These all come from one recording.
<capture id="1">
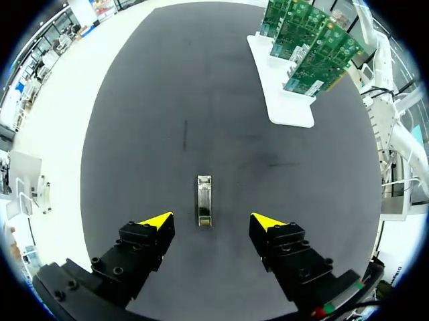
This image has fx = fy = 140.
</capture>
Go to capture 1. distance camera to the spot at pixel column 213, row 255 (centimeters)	14.0
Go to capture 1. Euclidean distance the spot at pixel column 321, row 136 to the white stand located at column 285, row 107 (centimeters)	7.7
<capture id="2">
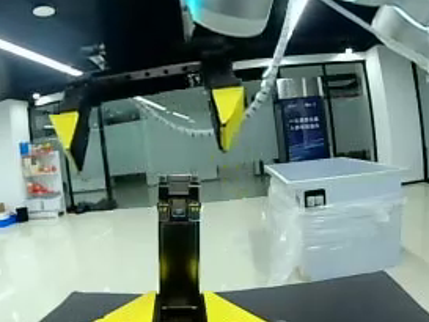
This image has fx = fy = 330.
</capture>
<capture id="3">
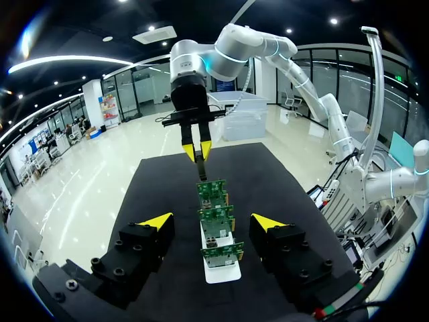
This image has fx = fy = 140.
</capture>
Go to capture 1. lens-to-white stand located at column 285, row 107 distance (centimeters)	17.8
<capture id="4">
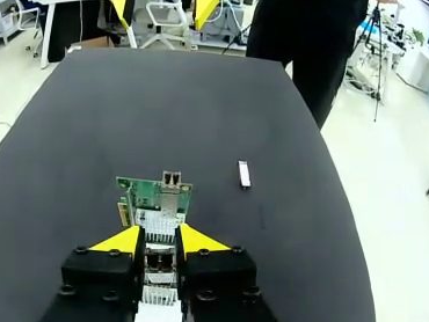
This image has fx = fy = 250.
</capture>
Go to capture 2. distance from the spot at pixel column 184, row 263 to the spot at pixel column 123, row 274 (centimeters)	299.5
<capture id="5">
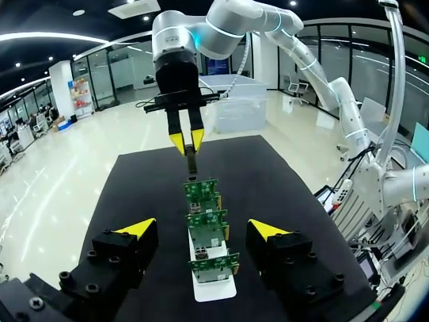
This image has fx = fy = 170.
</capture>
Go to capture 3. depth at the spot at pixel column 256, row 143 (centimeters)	78.9
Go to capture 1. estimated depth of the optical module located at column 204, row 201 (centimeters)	15.1
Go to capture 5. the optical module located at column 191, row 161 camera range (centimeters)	27.6
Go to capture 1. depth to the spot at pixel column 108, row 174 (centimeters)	15.4
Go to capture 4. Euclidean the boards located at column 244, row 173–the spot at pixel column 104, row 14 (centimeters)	238.1
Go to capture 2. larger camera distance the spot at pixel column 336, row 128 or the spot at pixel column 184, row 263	spot at pixel column 336, row 128
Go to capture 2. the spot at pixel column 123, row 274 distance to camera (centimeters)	281.9
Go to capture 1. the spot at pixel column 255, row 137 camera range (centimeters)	17.0
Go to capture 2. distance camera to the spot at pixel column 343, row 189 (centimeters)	226.5
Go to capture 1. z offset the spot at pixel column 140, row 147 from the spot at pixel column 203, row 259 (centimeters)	2.4
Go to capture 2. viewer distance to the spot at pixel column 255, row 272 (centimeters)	264.4
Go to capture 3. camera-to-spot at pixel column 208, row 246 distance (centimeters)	18.7
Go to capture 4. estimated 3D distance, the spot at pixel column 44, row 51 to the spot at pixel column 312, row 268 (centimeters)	257.4
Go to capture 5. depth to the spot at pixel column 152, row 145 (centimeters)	245.4
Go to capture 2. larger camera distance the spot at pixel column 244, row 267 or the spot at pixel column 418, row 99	spot at pixel column 418, row 99
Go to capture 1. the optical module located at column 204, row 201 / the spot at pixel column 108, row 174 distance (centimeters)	13.8
